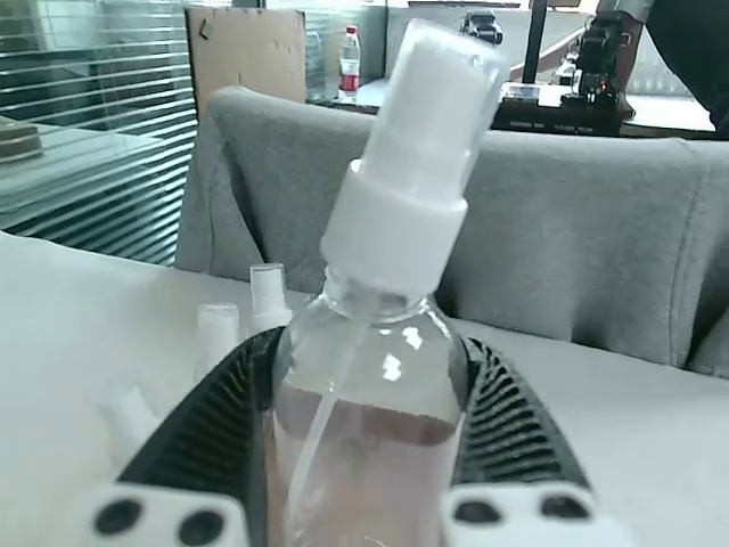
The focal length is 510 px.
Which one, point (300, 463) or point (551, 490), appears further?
point (300, 463)

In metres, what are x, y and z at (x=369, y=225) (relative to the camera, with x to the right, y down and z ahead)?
(-0.001, -0.009, 0.094)

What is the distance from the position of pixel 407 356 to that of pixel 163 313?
46.2 cm

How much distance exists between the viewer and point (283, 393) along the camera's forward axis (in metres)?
0.113

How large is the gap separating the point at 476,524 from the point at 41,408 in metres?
0.416

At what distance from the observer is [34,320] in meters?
0.487

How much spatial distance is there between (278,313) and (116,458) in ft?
0.558

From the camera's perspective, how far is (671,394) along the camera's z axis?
0.445 meters

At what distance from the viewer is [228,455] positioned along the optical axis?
8.9 centimetres

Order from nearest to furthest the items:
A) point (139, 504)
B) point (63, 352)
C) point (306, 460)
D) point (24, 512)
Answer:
point (139, 504), point (306, 460), point (24, 512), point (63, 352)

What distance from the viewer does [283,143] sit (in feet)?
1.586

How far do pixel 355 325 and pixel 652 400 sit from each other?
42.1 cm

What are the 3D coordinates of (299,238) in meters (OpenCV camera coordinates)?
(-0.080, -0.037, 0.536)

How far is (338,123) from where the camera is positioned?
0.458 m

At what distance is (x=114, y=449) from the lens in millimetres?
353

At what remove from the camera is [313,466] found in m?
0.112

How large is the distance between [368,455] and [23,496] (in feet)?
1.040

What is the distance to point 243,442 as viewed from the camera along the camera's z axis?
0.306 feet

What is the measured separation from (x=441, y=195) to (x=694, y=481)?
0.375 metres

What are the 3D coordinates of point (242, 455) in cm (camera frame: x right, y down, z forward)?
(-2.3, 3.2, 9.1)

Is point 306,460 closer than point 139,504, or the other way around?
point 139,504

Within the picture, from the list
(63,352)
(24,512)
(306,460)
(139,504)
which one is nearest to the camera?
(139,504)
